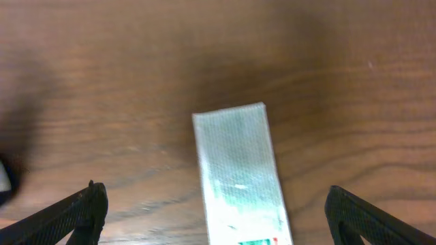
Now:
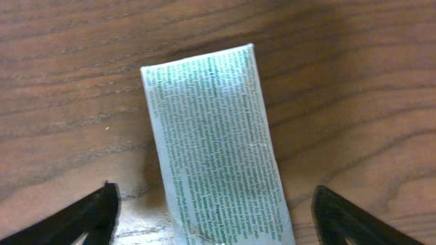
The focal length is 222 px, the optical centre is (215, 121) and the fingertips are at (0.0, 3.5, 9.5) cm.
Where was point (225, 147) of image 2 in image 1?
[244, 167]
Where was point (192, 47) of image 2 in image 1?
[223, 101]
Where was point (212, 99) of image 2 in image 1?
[236, 137]
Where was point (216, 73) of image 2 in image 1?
[239, 119]
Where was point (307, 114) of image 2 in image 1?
[301, 149]
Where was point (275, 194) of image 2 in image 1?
[276, 199]
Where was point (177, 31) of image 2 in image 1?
[213, 90]
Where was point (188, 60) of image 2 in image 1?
[222, 111]
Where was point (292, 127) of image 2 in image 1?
[291, 157]
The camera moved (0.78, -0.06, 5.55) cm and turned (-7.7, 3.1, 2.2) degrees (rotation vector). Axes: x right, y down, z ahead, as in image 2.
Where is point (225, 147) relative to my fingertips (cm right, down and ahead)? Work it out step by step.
Same point in image 1: (244, 167)
Lens distortion: small, but the shift is too small to rely on once the turn is undone
Depth ~ 11.7 cm
Right of the camera = (x - centre x) * depth / focal length = (225 - 215) * 11.7 / 222 = 0.5 cm
Down from the camera = (y - centre y) * depth / focal length = (147 - 121) * 11.7 / 222 = 1.4 cm
Offset = (right, down, depth) - fingertips = (0.5, 1.4, 11.7) - (0.0, 3.5, 9.5) = (0.5, -2.1, 2.2) cm
Is that point where the fingertips would close? no
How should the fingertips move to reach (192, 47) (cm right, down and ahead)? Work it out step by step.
Same point in image 1: (223, 101)
Lens distortion: small
With the camera's turn undone = (223, 101) rotated by (7.7, -3.1, -2.2) degrees = (210, 70)
Disparity in y = 70 - 47 = 23 px
Pixels from centre = 70 - 121 = -51 px
Depth = (focal length * move down - pixels from centre * move ahead) / disparity = (222 * (-0.06) - (-51) * 5.55) / 23 = (-13.32 - (-283.05)) / 23 = 269.73 / 23 = 11.7 cm
Right of the camera = (x - centre x) * depth / focal length = (192 - 215) * 11.7 / 222 = -1.2 cm
Down from the camera = (y - centre y) * depth / focal length = (47 - 121) * 11.7 / 222 = -3.9 cm
Offset = (right, down, depth) - fingertips = (-1.2, -3.9, 11.7) - (0.0, 3.5, 9.5) = (-1.2, -7.4, 2.2) cm
Is that point where the fingertips would close? no
